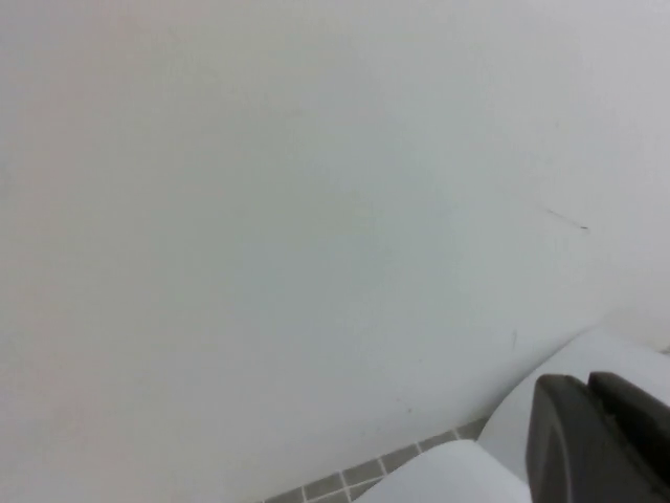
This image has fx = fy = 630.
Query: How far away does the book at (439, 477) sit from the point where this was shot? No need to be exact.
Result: About 27 in.
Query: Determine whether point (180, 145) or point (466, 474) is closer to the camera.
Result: Point (180, 145).
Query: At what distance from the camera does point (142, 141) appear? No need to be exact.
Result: About 19 in.
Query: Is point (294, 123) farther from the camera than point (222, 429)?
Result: No.
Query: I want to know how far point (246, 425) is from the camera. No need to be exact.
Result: About 26 in.
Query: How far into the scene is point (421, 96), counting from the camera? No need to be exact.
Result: About 21 in.
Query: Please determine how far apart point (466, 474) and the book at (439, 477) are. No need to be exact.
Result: About 1 in.
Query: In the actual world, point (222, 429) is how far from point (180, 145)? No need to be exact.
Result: About 12 in.
